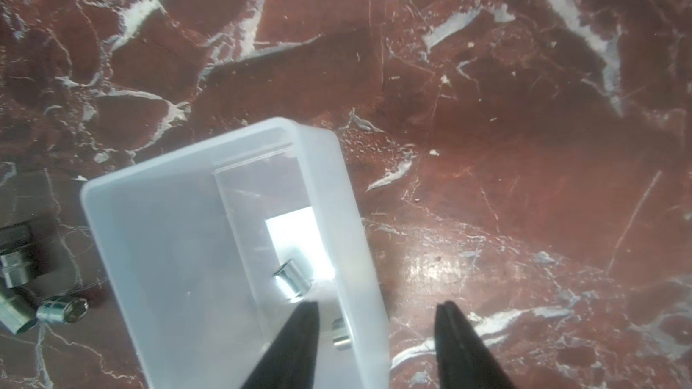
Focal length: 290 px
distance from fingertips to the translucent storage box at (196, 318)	13 cm.
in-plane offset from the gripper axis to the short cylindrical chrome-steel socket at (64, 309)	24 cm to the left and 11 cm down.
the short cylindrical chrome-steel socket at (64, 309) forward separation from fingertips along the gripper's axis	8 cm.
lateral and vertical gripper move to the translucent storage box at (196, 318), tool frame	10 cm to the left and 7 cm down.
